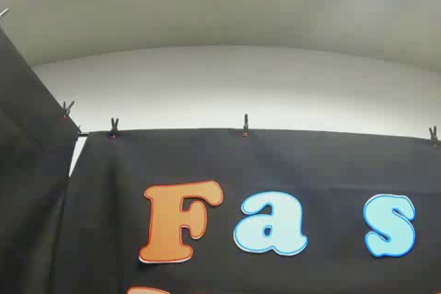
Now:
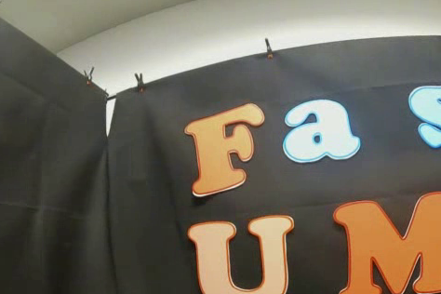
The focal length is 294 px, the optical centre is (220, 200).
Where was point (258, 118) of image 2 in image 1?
[216, 198]
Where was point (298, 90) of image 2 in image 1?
[261, 178]
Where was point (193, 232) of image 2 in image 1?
[132, 293]
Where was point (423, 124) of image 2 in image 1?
[372, 232]
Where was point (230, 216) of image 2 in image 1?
[170, 287]
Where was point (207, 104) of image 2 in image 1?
[171, 171]
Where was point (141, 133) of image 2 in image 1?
[103, 182]
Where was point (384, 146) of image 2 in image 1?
[329, 249]
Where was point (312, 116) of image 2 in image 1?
[267, 208]
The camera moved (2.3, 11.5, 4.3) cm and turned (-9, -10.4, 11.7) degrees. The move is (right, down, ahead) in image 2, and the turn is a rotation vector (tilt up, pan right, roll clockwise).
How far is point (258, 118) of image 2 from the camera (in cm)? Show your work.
In image 1: (216, 198)
Lens distortion: too large to triangulate
Depth ≈ 84.8 cm
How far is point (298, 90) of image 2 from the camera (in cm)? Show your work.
In image 1: (261, 178)
Lens distortion: too large to triangulate
Depth ≈ 81.4 cm
